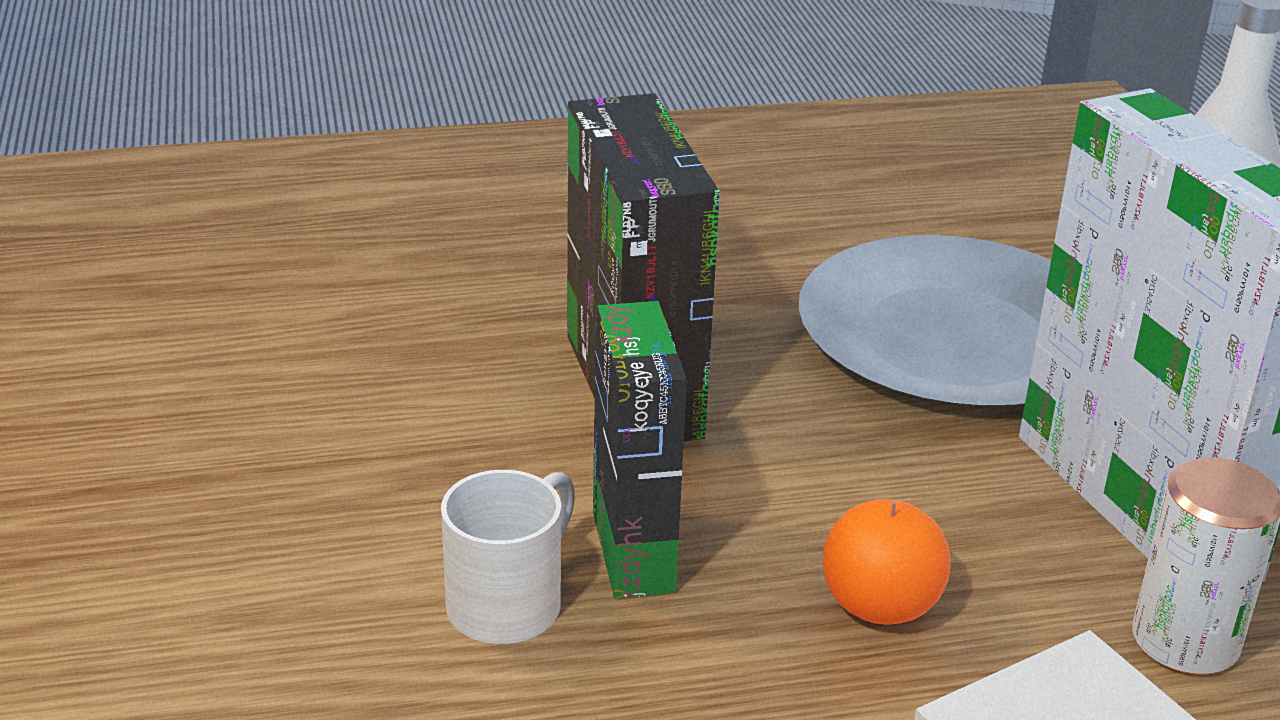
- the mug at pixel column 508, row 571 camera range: 102.3 cm.
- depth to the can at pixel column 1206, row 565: 99.8 cm.
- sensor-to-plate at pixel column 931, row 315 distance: 138.1 cm.
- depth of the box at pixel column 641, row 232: 112.8 cm.
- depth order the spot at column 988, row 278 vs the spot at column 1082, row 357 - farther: The spot at column 988, row 278.
